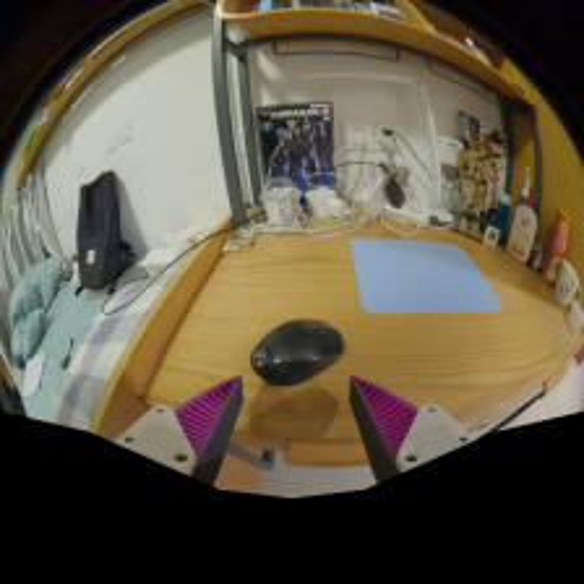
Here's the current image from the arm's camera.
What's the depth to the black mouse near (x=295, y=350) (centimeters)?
21.7cm
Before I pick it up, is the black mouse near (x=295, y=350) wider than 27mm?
yes
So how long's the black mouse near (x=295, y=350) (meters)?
0.092m
